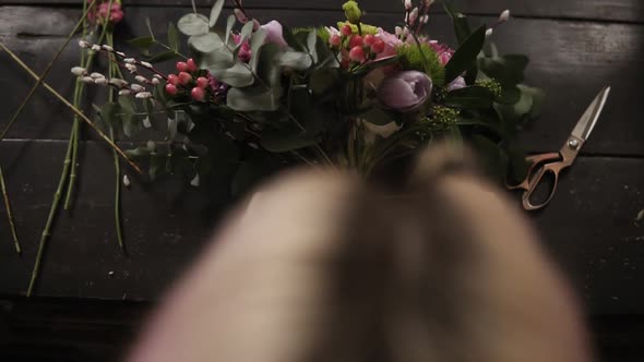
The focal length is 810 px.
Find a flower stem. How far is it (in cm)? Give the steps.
Pixel: (50, 219)
Edge pixels: (28, 296), (72, 135)
Apparent span = √((72 − 28)² + (296 − 135)²) = 167 px
Real span ≈ 26.0 cm
Depth = focal length × real span / apparent span = 810 × 26.0 / 167 = 126.1 cm
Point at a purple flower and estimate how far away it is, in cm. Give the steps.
Pixel: (405, 91)
Edge pixels: (378, 97), (431, 84)
Apparent span = √((431 − 378)² + (97 − 84)²) = 55 px
Real span ≈ 7.0 cm
Depth = focal length × real span / apparent span = 810 × 7.0 / 55 = 103.1 cm
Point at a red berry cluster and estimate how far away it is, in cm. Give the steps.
Pixel: (357, 45)
Edge pixels: (329, 38), (382, 51)
Apparent span = √((382 − 329)² + (51 − 38)²) = 55 px
Real span ≈ 7.0 cm
Depth = focal length × real span / apparent span = 810 × 7.0 / 55 = 103.1 cm
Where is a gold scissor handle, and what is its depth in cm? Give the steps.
Pixel: (537, 177)
Edge pixels: (523, 206), (553, 153)
Apparent span = √((553 − 523)² + (206 − 153)²) = 61 px
Real span ≈ 9.7 cm
Depth = focal length × real span / apparent span = 810 × 9.7 / 61 = 128.8 cm
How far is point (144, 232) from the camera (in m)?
1.261
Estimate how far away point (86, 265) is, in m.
1.252
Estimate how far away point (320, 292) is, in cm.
67.7
